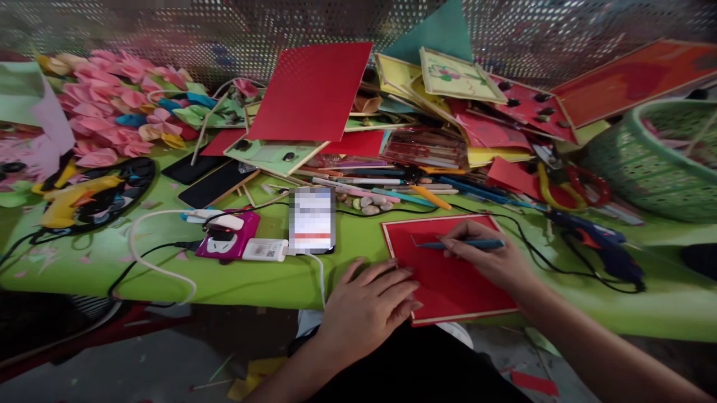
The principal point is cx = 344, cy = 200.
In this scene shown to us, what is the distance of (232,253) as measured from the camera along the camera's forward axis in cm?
25.1

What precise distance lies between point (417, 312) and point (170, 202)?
0.474 m

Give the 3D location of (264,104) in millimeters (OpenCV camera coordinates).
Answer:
(-151, -243, 336)

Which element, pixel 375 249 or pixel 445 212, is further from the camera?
pixel 445 212

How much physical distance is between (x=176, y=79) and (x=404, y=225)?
2.152ft

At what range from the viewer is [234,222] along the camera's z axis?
25.7 centimetres

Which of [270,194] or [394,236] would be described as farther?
[270,194]

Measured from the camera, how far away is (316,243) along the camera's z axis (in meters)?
0.277

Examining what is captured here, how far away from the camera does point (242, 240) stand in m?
0.264

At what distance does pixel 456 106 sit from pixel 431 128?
58 millimetres

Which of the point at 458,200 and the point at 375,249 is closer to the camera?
the point at 375,249

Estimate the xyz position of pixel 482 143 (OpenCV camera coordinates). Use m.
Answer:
(0.225, -0.126, 0.288)

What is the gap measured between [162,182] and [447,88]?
574 mm

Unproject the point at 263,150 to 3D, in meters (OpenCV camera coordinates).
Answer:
(-0.149, -0.124, 0.328)

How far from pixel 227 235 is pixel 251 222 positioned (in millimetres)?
40

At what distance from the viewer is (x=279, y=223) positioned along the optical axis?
1.004ft

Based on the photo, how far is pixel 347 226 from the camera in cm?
30.5

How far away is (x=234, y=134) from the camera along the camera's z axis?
0.414 m

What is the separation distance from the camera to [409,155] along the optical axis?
13.97 inches

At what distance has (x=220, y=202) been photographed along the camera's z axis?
324 millimetres

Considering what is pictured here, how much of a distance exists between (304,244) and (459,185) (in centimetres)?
31.1
